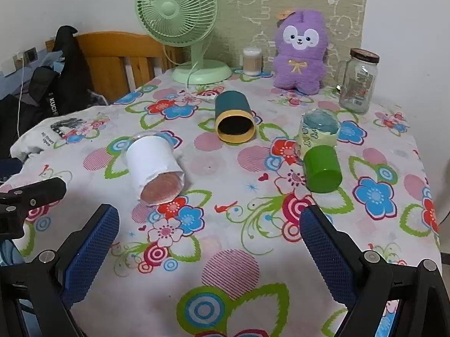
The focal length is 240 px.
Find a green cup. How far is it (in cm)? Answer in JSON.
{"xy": [321, 164], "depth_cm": 28.0}
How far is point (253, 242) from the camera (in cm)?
24.8
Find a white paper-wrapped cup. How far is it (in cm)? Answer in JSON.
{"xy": [156, 175], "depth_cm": 26.4}
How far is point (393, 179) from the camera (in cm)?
29.9
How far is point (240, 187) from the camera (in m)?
0.319
